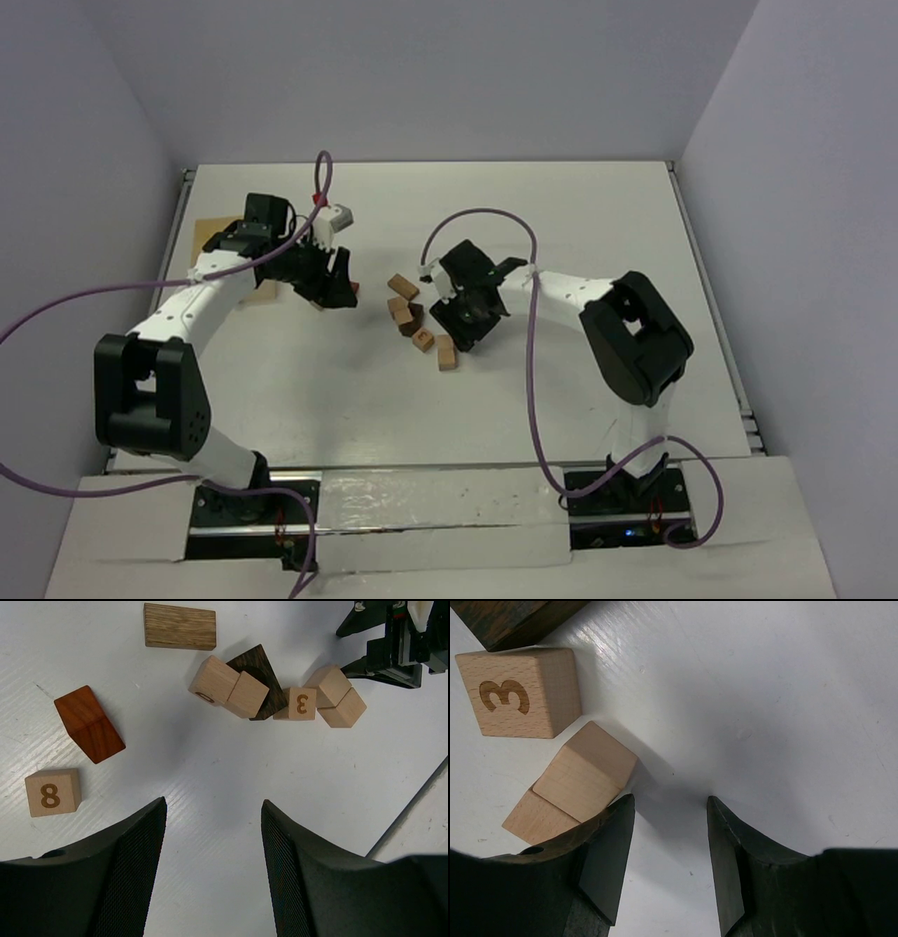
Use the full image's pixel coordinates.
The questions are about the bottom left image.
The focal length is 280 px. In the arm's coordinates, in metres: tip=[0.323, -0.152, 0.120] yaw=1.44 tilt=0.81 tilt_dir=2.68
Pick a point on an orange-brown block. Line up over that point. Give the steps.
Orange-brown block: at (89, 724)
Where the gripper would land: (178, 775)
Offset right in the picture ~ -0.069 m
Offset up in the picture ~ 0.044 m
Picture right, in the arm's axes = (cos(yaw), sin(yaw)) = (cos(1.44), sin(1.44)) = (0.130, 0.991)
Picture up, in the arm's axes = (-sin(yaw), cos(yaw)) = (-0.991, 0.130)
Move = offset right * picture right + offset up * picture up = -0.069 * (0.130, 0.991) + 0.044 * (-0.991, 0.130) = (-0.053, -0.063) m
Target = tip + move = (0.323, -0.152) + (-0.053, -0.063) = (0.270, -0.215) m
Distance to move = sqrt((-0.053)**2 + (-0.063)**2) = 0.082 m
Lined up already (within 0.02 m)? 0.082 >= 0.02, so no
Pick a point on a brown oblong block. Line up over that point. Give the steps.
Brown oblong block: at (180, 626)
Where the gripper would land: (178, 775)
Offset right in the picture ~ 0.000 m
Offset up in the picture ~ 0.126 m
Picture right, in the arm's axes = (cos(yaw), sin(yaw)) = (cos(1.44), sin(1.44)) = (0.130, 0.991)
Picture up, in the arm's axes = (-sin(yaw), cos(yaw)) = (-0.991, 0.130)
Move = offset right * picture right + offset up * picture up = 0.000 * (0.130, 0.991) + 0.126 * (-0.991, 0.130) = (-0.125, 0.016) m
Target = tip + move = (0.323, -0.152) + (-0.125, 0.016) = (0.198, -0.136) m
Distance to move = sqrt((-0.125)**2 + 0.016**2) = 0.126 m
Lined up already (within 0.02 m)? 0.126 >= 0.02, so no
